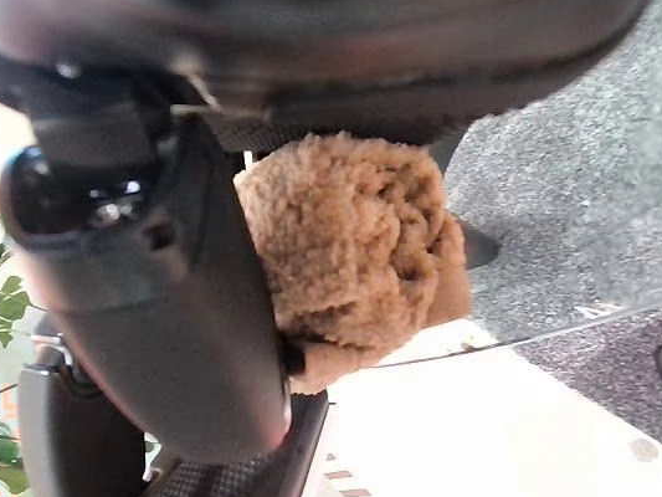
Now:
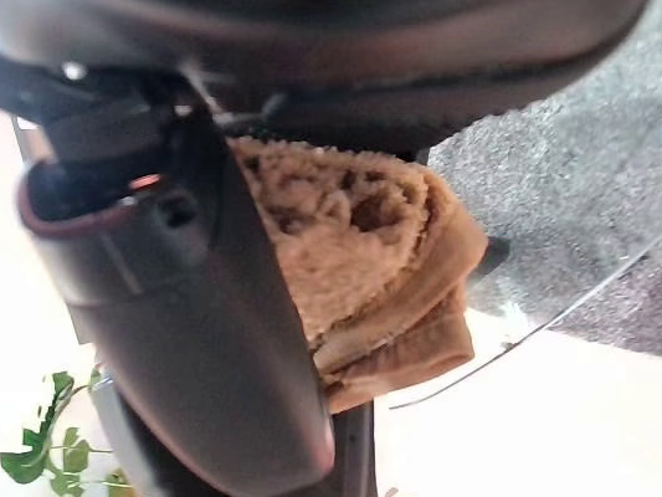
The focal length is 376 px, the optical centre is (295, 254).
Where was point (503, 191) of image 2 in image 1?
[519, 195]
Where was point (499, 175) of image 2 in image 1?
[522, 177]
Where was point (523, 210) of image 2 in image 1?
[529, 221]
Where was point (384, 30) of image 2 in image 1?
on the gripper
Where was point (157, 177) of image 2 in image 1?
moved
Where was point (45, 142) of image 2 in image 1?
moved
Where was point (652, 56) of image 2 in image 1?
out of view
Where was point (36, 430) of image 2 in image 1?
out of view
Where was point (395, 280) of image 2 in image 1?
moved
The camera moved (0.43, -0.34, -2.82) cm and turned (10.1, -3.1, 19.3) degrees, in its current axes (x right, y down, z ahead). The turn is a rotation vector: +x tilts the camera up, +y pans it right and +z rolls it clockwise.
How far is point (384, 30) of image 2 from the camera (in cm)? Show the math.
In image 1: it moves with the camera, so can't triangulate
Depth ≈ 4.3 cm
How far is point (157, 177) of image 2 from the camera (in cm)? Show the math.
In image 1: it moved, so can't triangulate
Depth ≈ 5.4 cm
